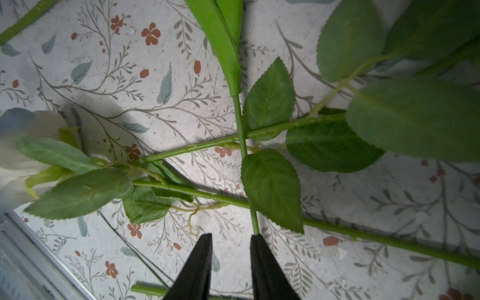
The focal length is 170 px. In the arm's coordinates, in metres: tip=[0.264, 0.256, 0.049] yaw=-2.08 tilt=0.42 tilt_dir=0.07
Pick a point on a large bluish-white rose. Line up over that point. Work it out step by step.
Large bluish-white rose: pixel (42, 121)
Going straight down, the gripper lands at: (245, 210)
Gap right in the image ~ -0.169 m
Gap up in the image ~ 0.064 m
Image right, in the arm's axes = (cos(yaw), sin(yaw)) = (cos(-2.08), sin(-2.08)) = (-0.487, -0.873)
Image up, in the arm's axes = (-sin(yaw), cos(yaw)) = (0.873, -0.487)
Move = gap right * image right + gap up * image up = -0.169 * (-0.487, -0.873) + 0.064 * (0.873, -0.487) = (0.138, 0.116) m
Target = tip + move = (0.264, 0.256) + (0.138, 0.116) = (0.402, 0.372) m
Distance to move = sqrt(0.138**2 + 0.116**2) = 0.180 m
Lined up to begin with (within 0.02 m)? 0.180 >= 0.02, so no
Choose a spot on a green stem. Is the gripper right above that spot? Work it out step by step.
Green stem: pixel (409, 246)
Going straight down, the gripper lands at: (245, 210)
Gap right in the image ~ 0.107 m
Gap up in the image ~ -0.010 m
Image right, in the arm's axes = (cos(yaw), sin(yaw)) = (cos(-2.08), sin(-2.08)) = (-0.487, -0.873)
Image up, in the arm's axes = (-sin(yaw), cos(yaw)) = (0.873, -0.487)
Move = gap right * image right + gap up * image up = 0.107 * (-0.487, -0.873) + (-0.010) * (0.873, -0.487) = (-0.061, -0.089) m
Target = tip + move = (0.264, 0.256) + (-0.061, -0.089) = (0.203, 0.167) m
Distance to move = sqrt((-0.061)**2 + (-0.089)**2) = 0.108 m
Lined up (within 0.02 m)? 0.108 >= 0.02, so no
